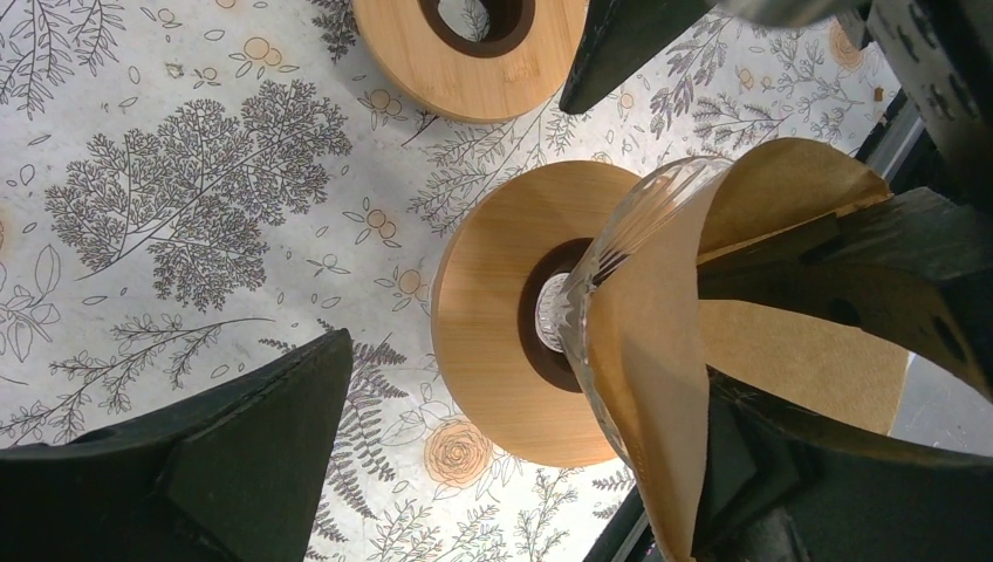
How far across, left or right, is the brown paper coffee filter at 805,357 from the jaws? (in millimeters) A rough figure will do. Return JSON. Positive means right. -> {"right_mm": 92}
